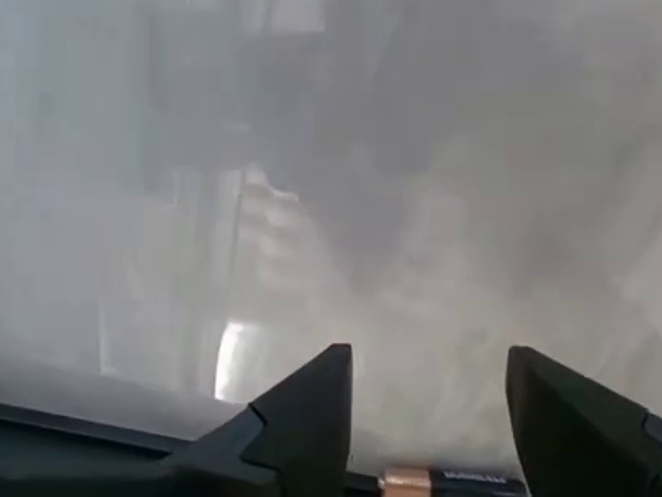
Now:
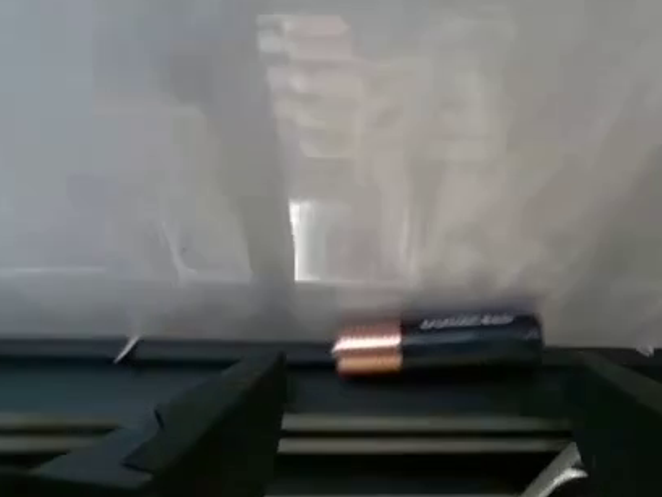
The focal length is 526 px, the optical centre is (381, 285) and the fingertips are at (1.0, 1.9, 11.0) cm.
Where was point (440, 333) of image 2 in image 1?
[460, 482]
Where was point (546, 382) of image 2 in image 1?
out of view
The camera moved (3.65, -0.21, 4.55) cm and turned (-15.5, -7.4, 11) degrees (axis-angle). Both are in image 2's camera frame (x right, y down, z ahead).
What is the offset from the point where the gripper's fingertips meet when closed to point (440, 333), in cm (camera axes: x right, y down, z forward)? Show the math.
Match in image 1: (460, 482)
Lens distortion: small
Corrected for the turn = (460, 482) rotated by (15.5, 7.4, -11) degrees = (547, 311)
Shift in x = 547 - 440 = 107 px
Pixels from centre = 547 - 381 = 166 px
Depth = (focal length * move right - pixels from centre * move ahead) / shift = (526 * 3.65 - 166 * 4.55) / 107 = (1919.9 - 755.3) / 107 = 1164.6 / 107 = 10.9 cm
Right of the camera = (x - centre x) * depth / focal length = (440 - 381) * 10.9 / 526 = 1.2 cm
Down from the camera = (y - centre y) * depth / focal length = (333 - 285) * 10.9 / 526 = 1.0 cm
Offset = (right, down, depth) - fingertips = (1.2, 1.0, 10.9) - (1.0, 1.9, 11.0) = (0.2, -0.9, -0.1) cm
Between the fingers? yes
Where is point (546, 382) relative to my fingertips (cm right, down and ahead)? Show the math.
Match in image 1: out of view, so can't triangulate
Depth: about 11.7 cm
Right of the camera = (x - centre x) * depth / focal length = (546 - 381) * 11.7 / 526 = 3.7 cm
Down from the camera = (y - centre y) * depth / focal length = (382 - 285) * 11.7 / 526 = 2.2 cm
Offset = (right, down, depth) - fingertips = (3.7, 2.2, 11.7) - (1.0, 1.9, 11.0) = (2.7, 0.3, 0.7) cm
Between the fingers? maybe
